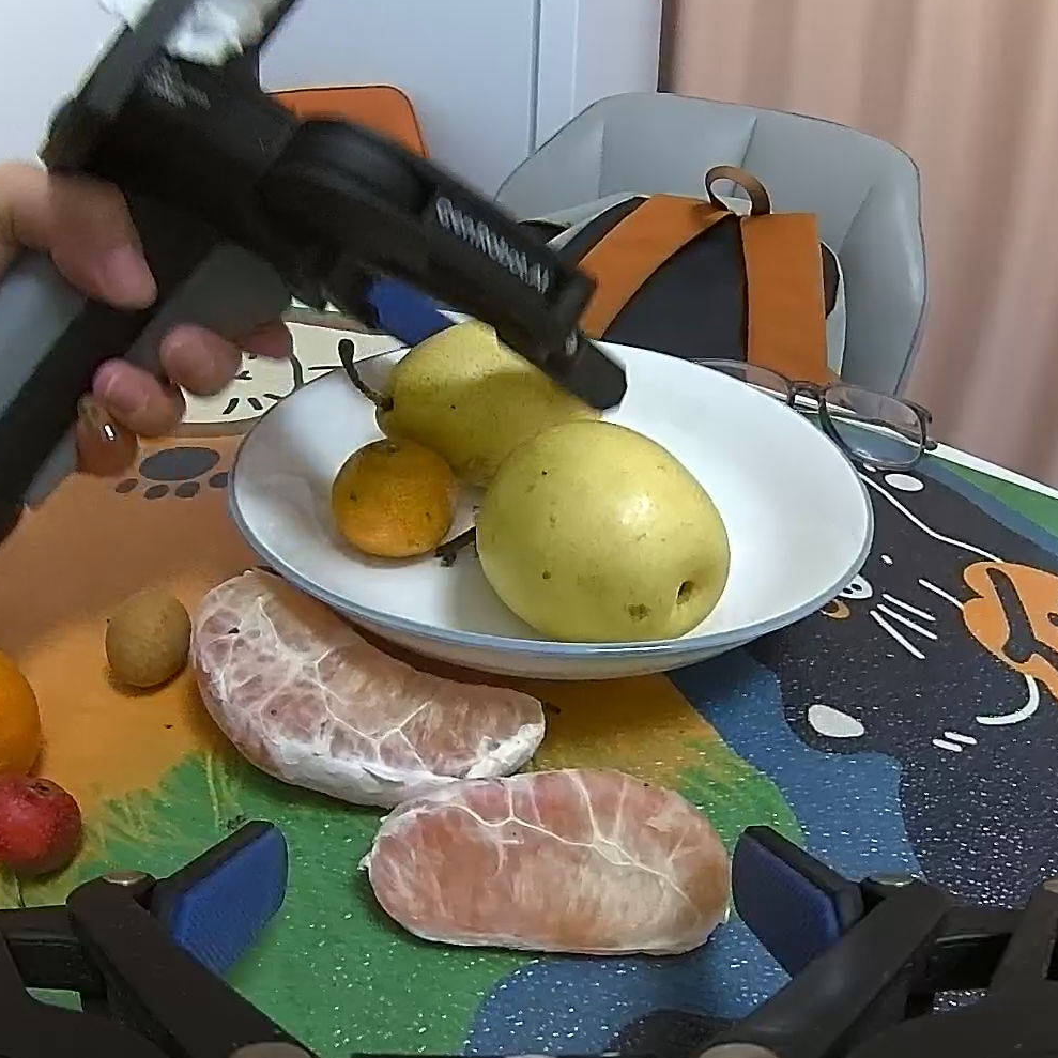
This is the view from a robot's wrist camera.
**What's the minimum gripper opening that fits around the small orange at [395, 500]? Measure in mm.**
40mm.

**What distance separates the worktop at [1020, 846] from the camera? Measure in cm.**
18cm.

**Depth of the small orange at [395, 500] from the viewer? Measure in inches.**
9in.

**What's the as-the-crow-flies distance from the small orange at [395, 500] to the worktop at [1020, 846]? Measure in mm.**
208mm.

